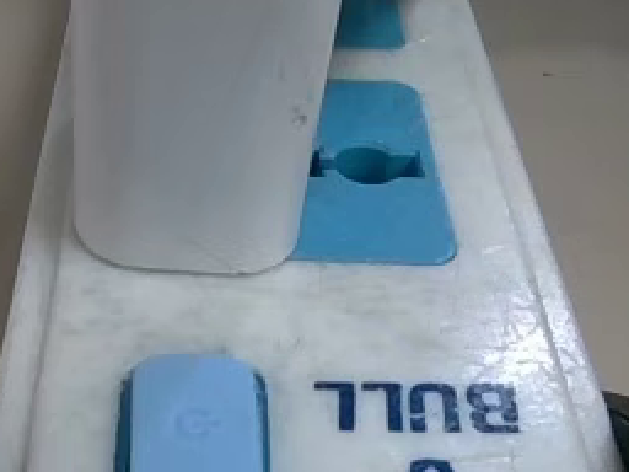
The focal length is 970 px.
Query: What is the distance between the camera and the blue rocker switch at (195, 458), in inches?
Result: around 3.1 in
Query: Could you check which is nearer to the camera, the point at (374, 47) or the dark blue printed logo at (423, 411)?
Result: the dark blue printed logo at (423, 411)
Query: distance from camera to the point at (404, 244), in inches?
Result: around 4.1 in
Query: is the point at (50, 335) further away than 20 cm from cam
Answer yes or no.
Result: no
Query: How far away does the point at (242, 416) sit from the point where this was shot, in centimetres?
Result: around 8.2 cm
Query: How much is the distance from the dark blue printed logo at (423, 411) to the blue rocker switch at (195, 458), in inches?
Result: around 0.9 in
